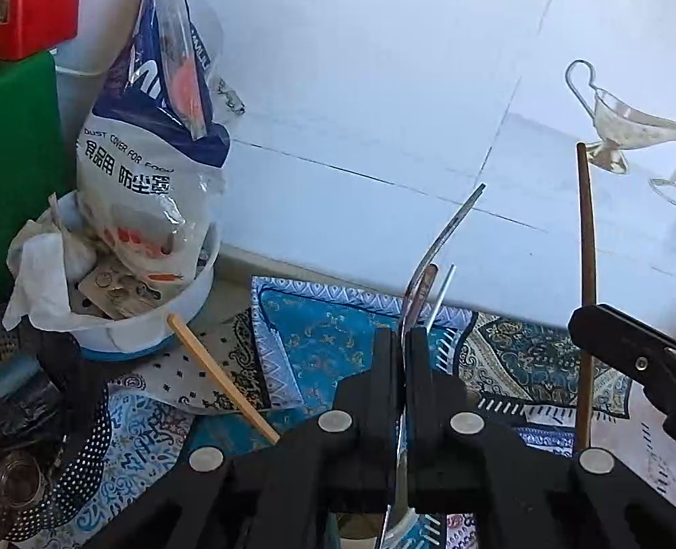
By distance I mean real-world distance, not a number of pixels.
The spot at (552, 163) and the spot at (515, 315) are 183 mm apart.
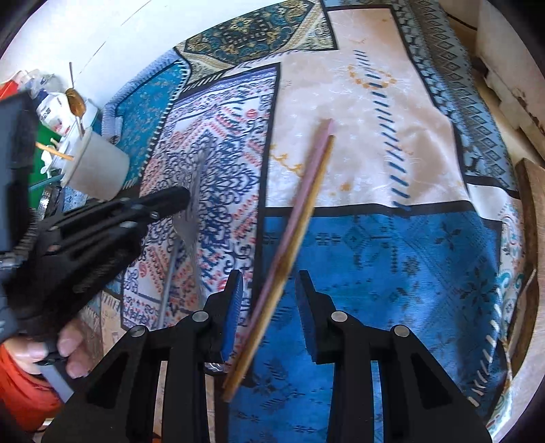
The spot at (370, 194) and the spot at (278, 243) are 74 mm apart.
